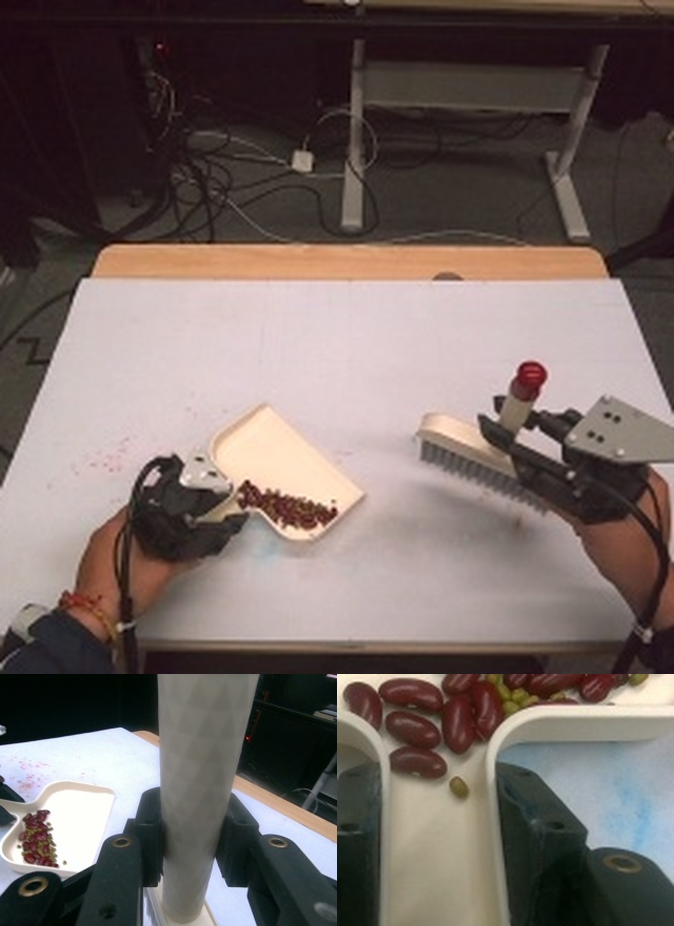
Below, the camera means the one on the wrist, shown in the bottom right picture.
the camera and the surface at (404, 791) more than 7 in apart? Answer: no
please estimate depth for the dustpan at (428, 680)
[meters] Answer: around 0.112 m
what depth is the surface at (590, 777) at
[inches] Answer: around 5.0 in
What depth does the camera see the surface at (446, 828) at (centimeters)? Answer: around 9.8 cm
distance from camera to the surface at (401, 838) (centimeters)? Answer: around 9.5 cm
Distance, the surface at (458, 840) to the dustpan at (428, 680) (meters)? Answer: around 0.044 m
